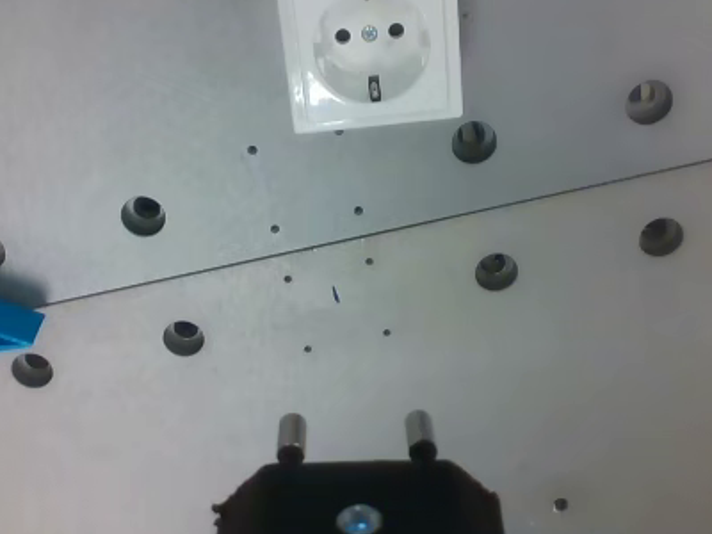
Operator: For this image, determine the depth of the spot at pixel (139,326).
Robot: About 47.2 cm from the camera.
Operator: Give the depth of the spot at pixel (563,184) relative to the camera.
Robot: It's 44.8 cm away.
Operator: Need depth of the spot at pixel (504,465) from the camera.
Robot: It's 51.0 cm away.
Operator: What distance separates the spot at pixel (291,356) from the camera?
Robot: Approximately 48.1 cm.
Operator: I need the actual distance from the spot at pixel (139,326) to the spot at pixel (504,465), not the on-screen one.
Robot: Best guess: 18.1 cm.
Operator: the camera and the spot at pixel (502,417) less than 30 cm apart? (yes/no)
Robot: no
